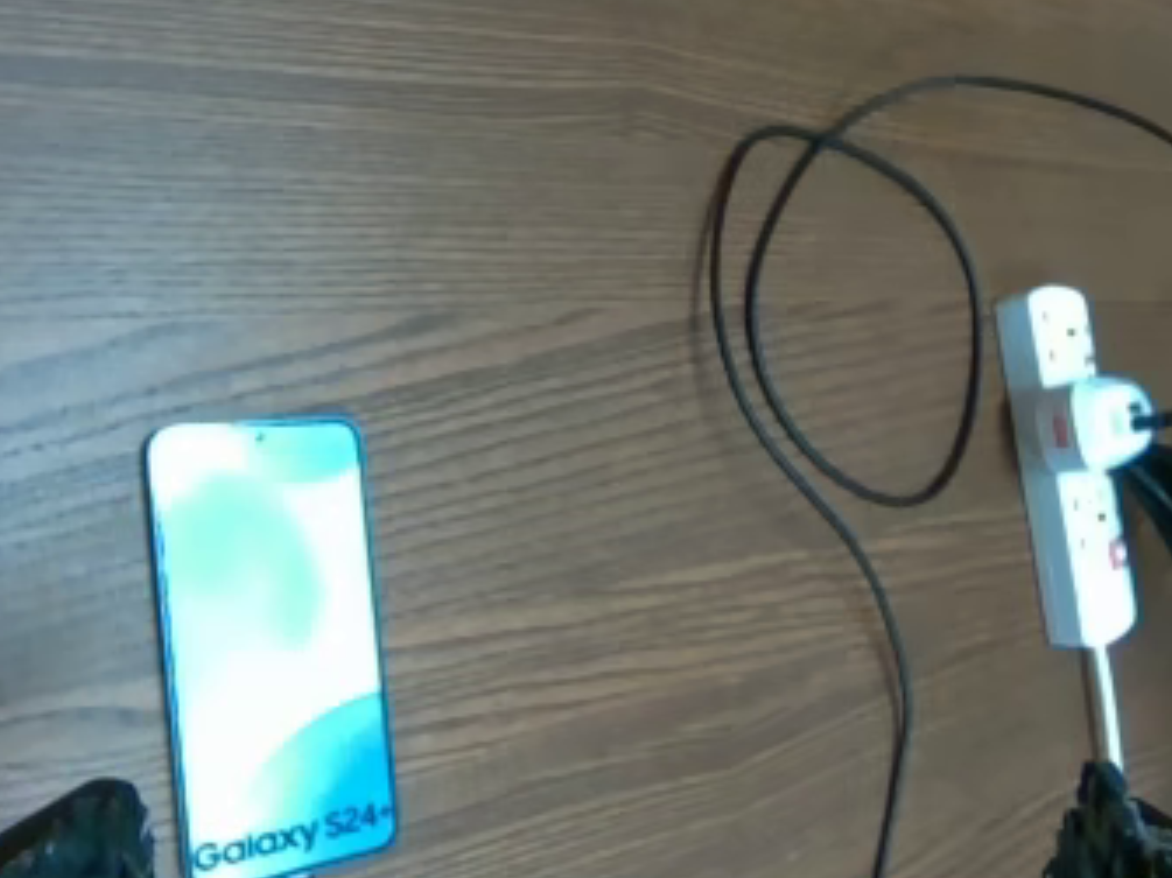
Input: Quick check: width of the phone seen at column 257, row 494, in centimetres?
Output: Something like 7.2 centimetres.
